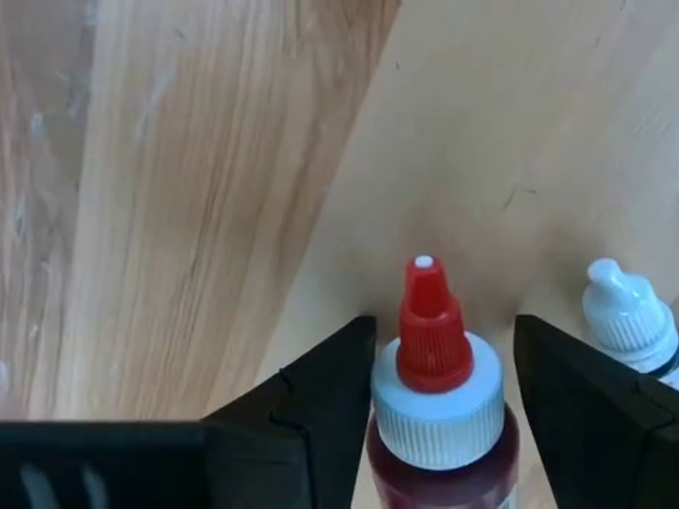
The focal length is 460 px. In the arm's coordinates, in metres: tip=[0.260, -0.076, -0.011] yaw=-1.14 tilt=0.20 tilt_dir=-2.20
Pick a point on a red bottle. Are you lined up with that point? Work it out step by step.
Red bottle: at (436, 410)
Going straight down, the gripper lands at: (446, 338)
Offset right in the image ≈ -0.007 m
Offset up in the image ≈ 0.002 m
Image right, in the arm's axes = (cos(yaw), sin(yaw)) = (cos(-1.14), sin(-1.14)) = (0.418, -0.909)
Image up, in the arm's axes = (-sin(yaw), cos(yaw)) = (0.909, 0.418)
Move = offset right × image right + offset up × image up = -0.007 × (0.418, -0.909) + 0.002 × (0.909, 0.418) = (-0.001, 0.007) m
Goal = tip + move = (0.260, -0.076) + (-0.001, 0.007) = (0.259, -0.069) m
Distance to move = √((-0.001)² + 0.007²) = 0.007 m
Lined up (within 0.02 m)? 0.007 < 0.02, so yes
